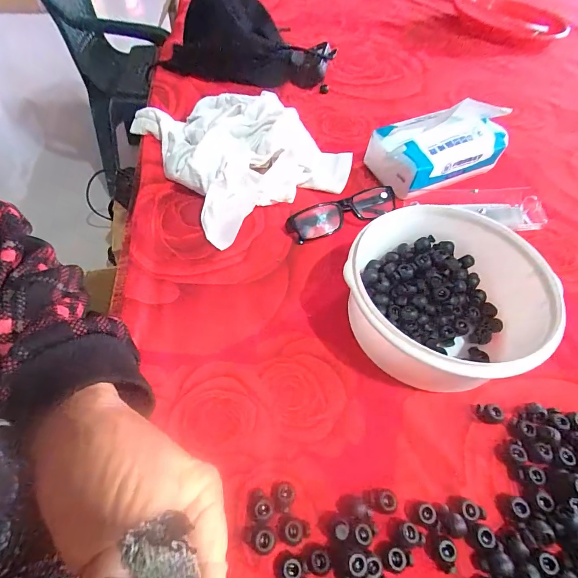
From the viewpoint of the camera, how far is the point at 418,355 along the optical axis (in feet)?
0.802

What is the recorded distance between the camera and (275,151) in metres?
0.415

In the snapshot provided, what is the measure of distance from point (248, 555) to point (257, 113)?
45.9 cm

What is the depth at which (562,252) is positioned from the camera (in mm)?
407

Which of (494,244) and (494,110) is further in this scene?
(494,110)

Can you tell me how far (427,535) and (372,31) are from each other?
3.173ft

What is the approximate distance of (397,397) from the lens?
0.299m

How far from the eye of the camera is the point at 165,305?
336 millimetres

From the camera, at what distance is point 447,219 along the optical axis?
1.094 ft

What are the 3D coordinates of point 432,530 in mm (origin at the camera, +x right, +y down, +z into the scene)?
(97, 163, 238)

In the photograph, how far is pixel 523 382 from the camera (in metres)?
0.312

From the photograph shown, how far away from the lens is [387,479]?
0.261 meters

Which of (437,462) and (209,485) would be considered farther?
(437,462)

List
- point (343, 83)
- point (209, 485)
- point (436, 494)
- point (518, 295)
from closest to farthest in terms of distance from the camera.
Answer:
1. point (209, 485)
2. point (436, 494)
3. point (518, 295)
4. point (343, 83)

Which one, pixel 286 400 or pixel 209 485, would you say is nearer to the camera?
pixel 209 485

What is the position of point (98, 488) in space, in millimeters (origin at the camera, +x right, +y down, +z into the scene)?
(-83, 86, 153)

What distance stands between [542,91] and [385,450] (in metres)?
0.830

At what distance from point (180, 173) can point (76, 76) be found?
1718 millimetres

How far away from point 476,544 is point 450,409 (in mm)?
92

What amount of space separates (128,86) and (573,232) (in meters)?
0.927

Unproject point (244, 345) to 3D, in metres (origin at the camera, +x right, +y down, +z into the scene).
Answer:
(-0.040, 0.051, 0.319)

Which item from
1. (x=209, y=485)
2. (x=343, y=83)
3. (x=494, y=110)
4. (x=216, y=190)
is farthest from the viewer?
(x=343, y=83)

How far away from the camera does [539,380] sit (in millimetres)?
314
